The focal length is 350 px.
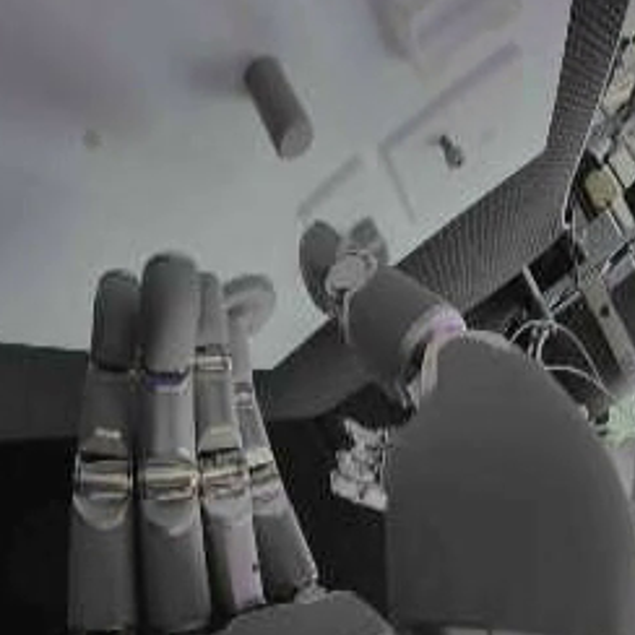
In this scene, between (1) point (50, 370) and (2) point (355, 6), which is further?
(1) point (50, 370)

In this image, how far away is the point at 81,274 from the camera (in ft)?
0.57

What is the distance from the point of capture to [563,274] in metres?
1.15

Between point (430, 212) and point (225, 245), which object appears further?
point (430, 212)

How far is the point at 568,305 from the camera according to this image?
1.21m

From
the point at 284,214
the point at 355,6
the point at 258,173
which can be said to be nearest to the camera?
the point at 355,6

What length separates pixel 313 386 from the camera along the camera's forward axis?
0.60m

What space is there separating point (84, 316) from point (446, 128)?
0.26 metres

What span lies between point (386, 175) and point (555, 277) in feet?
4.19

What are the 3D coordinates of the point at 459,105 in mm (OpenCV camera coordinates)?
(93, -117, 212)

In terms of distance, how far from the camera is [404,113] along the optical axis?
0.687 ft

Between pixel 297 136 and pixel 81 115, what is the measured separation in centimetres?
8.7

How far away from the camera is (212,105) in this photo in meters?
0.15

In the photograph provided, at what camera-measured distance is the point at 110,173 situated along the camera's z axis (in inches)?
5.59

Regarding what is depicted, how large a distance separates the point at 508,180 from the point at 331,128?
0.843 ft

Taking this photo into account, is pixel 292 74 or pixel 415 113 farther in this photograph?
pixel 415 113

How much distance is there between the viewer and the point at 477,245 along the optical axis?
0.46m

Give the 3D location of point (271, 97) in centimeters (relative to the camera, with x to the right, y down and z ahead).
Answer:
(-1.8, -6.9, 12.8)

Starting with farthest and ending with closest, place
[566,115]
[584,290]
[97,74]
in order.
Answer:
1. [584,290]
2. [566,115]
3. [97,74]

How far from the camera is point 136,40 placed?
4.27 inches

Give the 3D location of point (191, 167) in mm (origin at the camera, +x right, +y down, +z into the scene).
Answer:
(-63, -62, 167)

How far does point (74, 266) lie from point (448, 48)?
231 mm

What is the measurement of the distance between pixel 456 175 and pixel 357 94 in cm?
14.1
